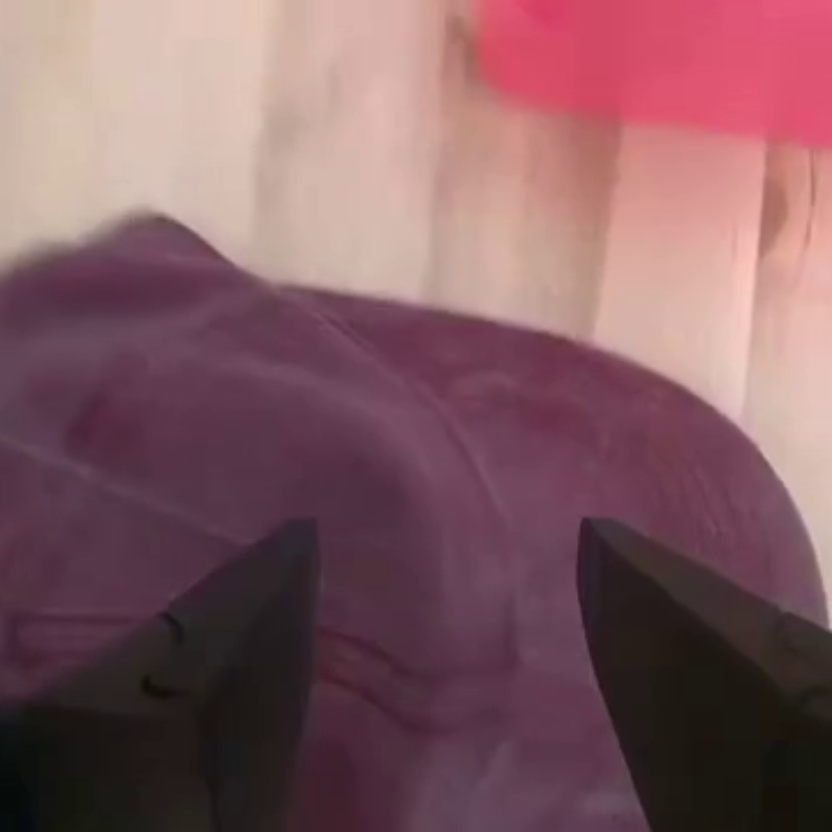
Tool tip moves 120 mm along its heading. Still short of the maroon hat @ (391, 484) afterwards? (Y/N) N
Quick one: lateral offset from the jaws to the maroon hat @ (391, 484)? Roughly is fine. Left: 10 mm
